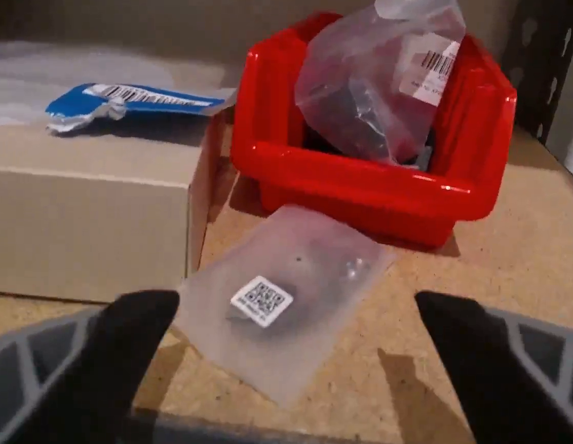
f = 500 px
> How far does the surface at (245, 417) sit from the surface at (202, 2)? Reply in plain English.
Approximately 34.4 centimeters.
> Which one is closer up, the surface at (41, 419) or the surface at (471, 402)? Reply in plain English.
The closer one is the surface at (41, 419).
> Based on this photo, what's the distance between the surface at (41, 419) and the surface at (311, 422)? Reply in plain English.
7.6 centimeters or so.
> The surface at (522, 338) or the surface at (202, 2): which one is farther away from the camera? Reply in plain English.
The more distant is the surface at (202, 2).
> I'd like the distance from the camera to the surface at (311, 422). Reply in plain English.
Roughly 13.7 centimeters.
